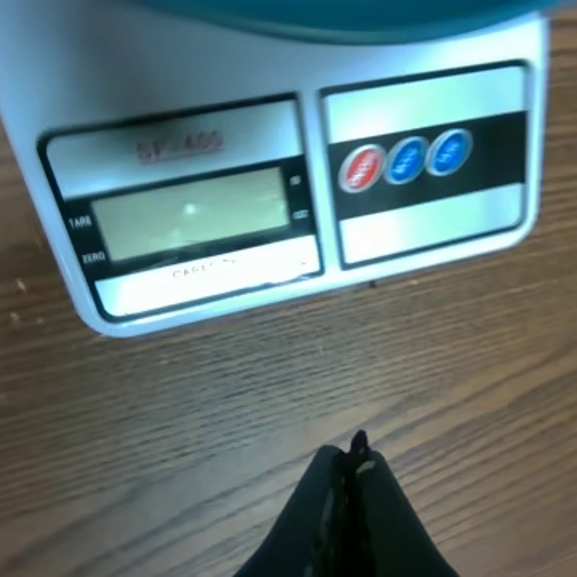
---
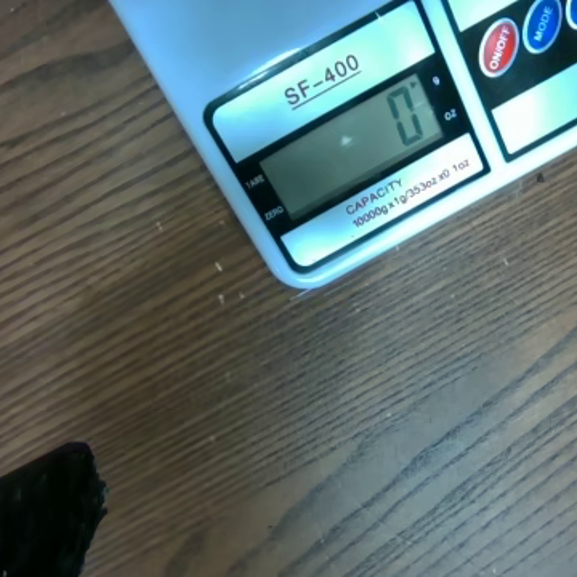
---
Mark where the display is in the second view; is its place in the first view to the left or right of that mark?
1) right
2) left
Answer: 2
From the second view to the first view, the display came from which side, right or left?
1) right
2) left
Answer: 1
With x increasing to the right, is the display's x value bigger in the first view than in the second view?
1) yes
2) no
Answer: 2
